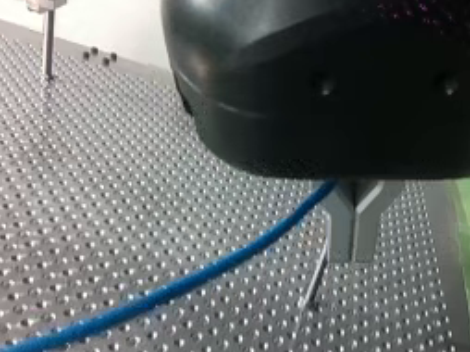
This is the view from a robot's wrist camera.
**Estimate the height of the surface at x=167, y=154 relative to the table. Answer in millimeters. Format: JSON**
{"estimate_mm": 0}

